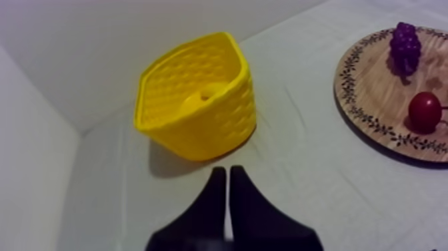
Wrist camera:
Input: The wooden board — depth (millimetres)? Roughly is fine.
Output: 344 millimeters
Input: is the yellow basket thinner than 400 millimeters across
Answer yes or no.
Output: yes
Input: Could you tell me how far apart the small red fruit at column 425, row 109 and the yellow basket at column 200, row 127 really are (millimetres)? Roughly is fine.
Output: 304 millimeters
